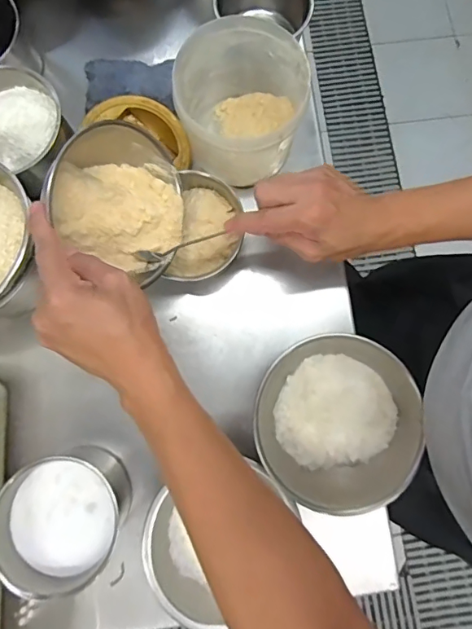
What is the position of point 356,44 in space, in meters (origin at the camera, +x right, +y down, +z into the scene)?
(0.408, -0.911, 1.389)

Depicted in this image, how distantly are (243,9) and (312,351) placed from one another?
0.467 metres

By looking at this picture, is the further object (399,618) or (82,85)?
(399,618)

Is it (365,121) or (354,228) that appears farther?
(365,121)

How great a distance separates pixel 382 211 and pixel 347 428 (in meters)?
0.241

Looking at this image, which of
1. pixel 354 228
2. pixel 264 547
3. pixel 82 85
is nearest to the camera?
pixel 264 547

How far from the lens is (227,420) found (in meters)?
0.575

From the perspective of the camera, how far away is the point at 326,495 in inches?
20.06

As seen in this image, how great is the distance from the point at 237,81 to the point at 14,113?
27.1 centimetres

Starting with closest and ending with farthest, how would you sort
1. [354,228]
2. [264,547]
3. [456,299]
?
[264,547] < [354,228] < [456,299]

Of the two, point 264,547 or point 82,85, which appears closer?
point 264,547

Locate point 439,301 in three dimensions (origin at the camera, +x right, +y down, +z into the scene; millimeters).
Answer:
(237, -23, 531)

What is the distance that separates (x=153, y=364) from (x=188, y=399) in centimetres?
3.7

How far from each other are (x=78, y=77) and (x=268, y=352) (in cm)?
46.2

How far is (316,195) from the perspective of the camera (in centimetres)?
38.7

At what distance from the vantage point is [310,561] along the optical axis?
34.1 centimetres

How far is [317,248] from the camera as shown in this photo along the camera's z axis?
1.367 ft

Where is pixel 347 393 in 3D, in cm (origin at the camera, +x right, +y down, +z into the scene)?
(12.4, 7.8, 52.5)

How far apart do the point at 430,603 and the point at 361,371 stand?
1.117m

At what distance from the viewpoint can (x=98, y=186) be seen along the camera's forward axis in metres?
0.441

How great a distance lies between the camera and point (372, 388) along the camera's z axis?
53.2 centimetres

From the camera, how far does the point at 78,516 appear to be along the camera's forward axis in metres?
0.499

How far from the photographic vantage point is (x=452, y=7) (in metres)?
1.401
